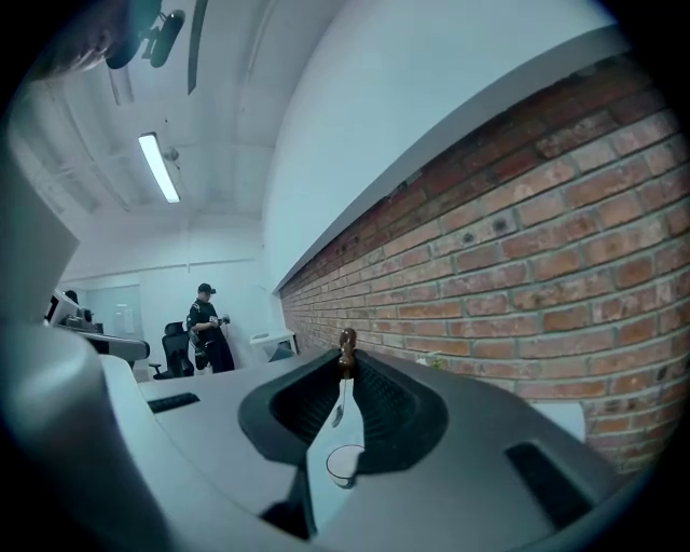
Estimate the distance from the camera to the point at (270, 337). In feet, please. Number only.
6.5

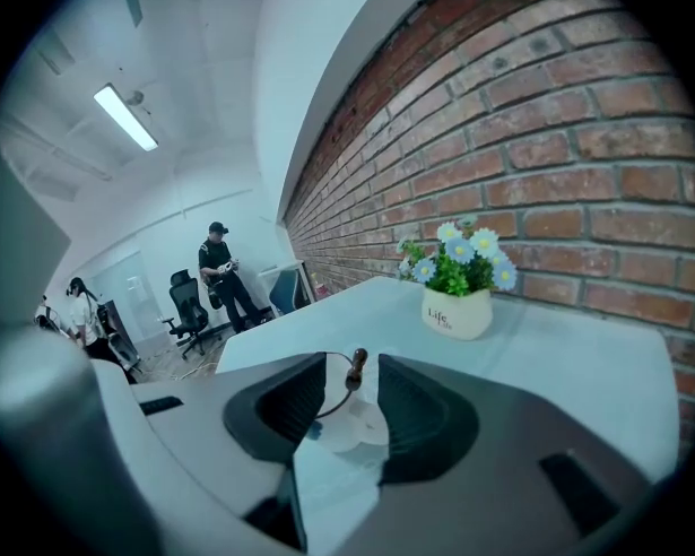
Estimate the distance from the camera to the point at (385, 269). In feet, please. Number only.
2.1

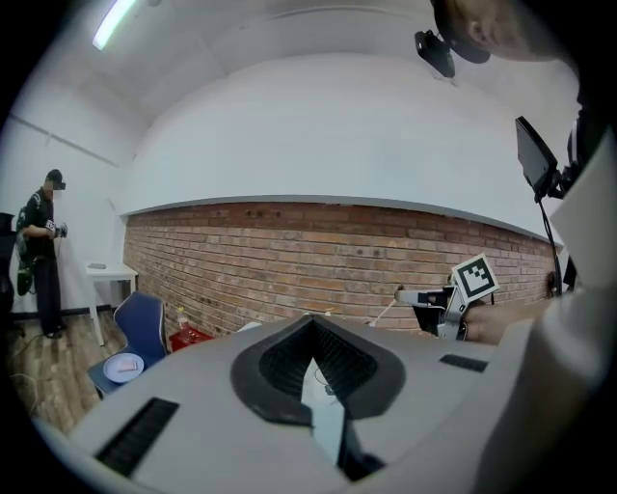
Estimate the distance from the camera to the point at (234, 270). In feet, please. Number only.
2.6

